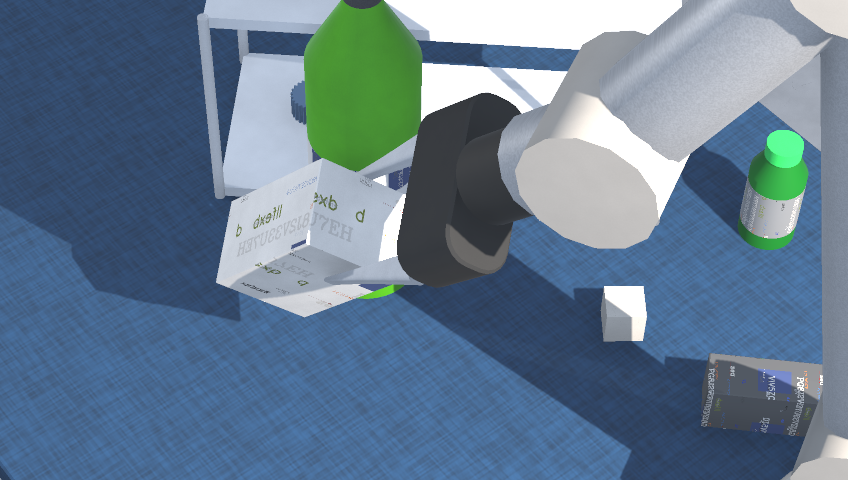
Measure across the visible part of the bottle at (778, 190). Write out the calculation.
Real size: about 4.7 cm
Edge pixels: (746, 183), (802, 196)
Size in pixels = sqrt((802 - 746)^2 + (196 - 183)^2) = 57 px
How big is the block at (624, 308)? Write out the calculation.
Real size: about 4.3 cm
Edge pixels: (624, 286), (624, 340)
Size in pixels = 340 - 286 = 54 px
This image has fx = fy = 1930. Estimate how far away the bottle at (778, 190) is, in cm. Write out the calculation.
Depth = focal length * real size / size in pixels = 1930 * 4.7 / 57 = 159.1 cm
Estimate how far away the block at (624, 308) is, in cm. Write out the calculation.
Depth = focal length * real size / size in pixels = 1930 * 4.3 / 54 = 153.7 cm
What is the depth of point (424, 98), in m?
1.72
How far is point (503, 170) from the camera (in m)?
1.21
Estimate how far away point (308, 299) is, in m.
1.45
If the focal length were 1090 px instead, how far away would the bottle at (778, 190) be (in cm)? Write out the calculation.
Depth = focal length * real size / size in pixels = 1090 * 4.7 / 57 = 89.9 cm
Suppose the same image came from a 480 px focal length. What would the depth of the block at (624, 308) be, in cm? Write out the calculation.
Depth = focal length * real size / size in pixels = 480 * 4.3 / 54 = 38.2 cm
